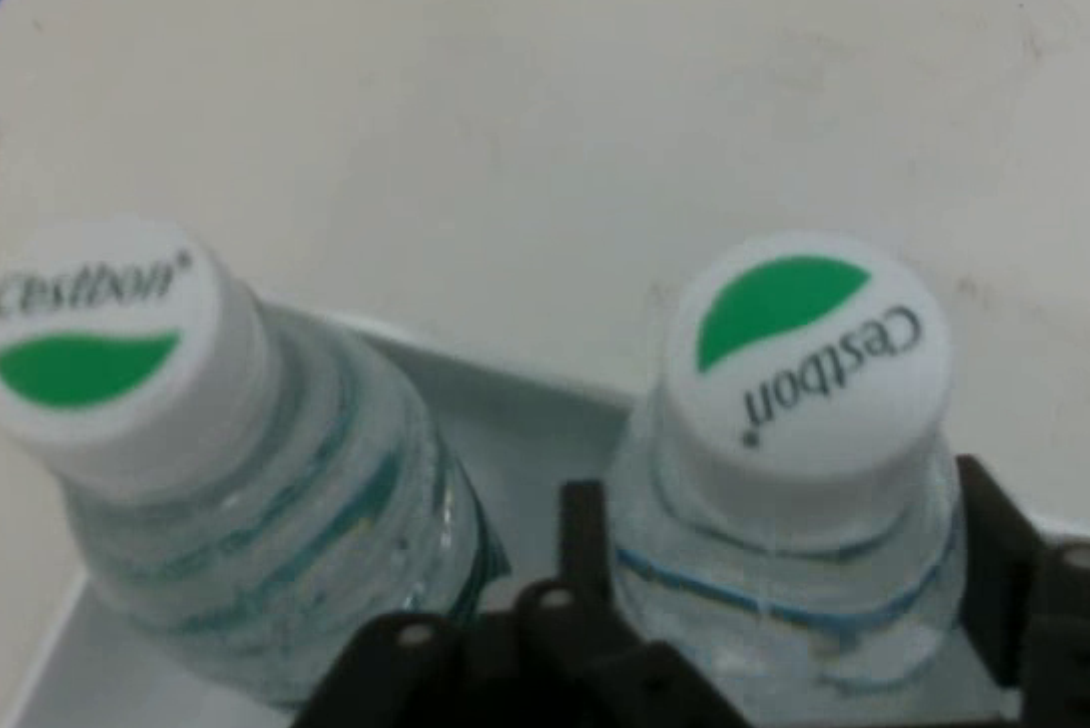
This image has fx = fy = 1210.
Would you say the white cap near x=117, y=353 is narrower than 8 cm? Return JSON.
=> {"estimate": true}
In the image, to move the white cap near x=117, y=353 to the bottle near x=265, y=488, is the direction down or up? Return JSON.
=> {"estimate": "down"}
